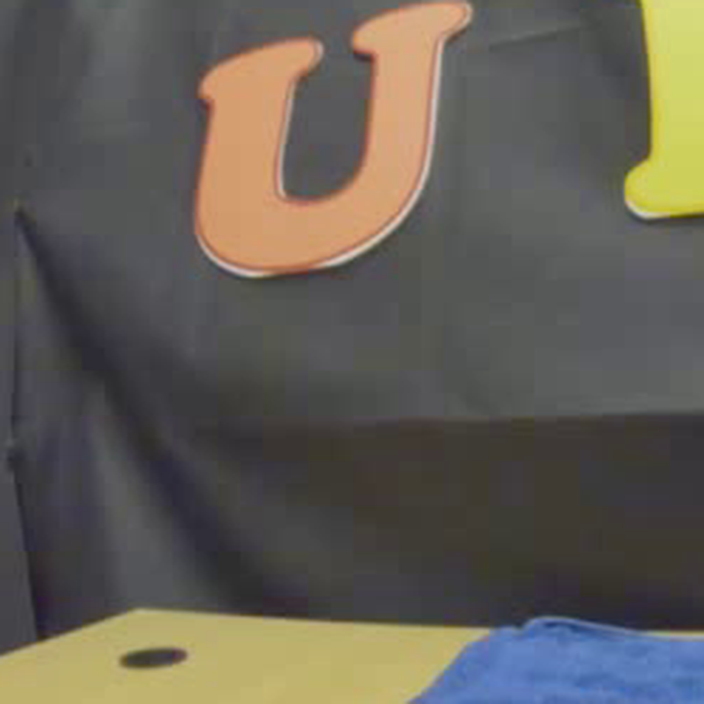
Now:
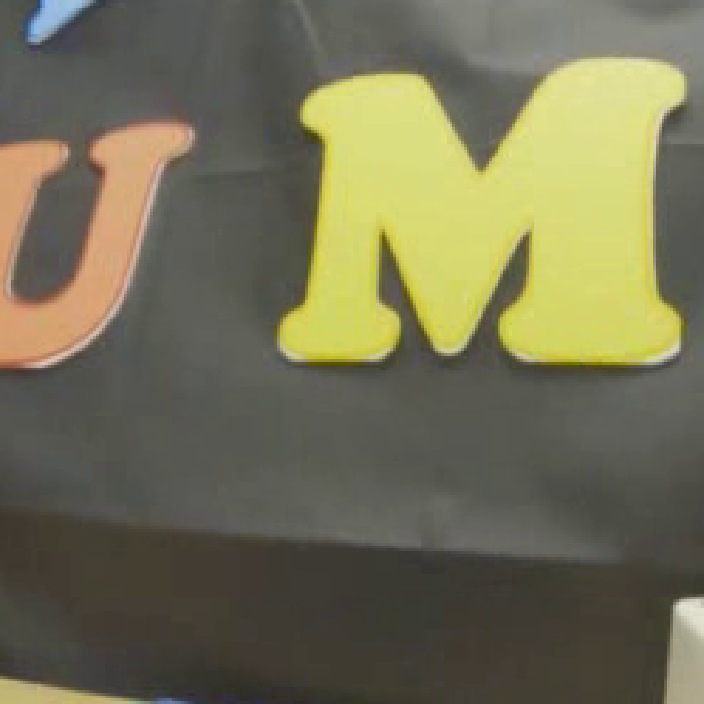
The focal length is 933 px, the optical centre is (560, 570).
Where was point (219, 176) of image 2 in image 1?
[513, 43]
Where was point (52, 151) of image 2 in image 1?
[303, 49]
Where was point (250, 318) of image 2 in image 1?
[583, 181]
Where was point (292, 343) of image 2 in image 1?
[643, 199]
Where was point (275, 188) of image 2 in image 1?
[584, 46]
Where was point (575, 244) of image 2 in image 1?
out of view
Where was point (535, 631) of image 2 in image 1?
out of view
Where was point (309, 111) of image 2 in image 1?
out of view
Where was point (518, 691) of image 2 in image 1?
out of view
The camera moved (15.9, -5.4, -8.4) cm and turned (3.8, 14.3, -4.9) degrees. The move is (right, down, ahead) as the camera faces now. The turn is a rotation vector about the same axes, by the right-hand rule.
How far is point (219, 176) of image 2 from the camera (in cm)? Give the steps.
Match in image 1: (513, 43)
Lens distortion: too large to triangulate
Depth by eye ≈ 79.5 cm
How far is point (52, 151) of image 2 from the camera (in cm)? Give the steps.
Match in image 1: (303, 49)
Lens distortion: too large to triangulate
Depth by eye ≈ 79.4 cm
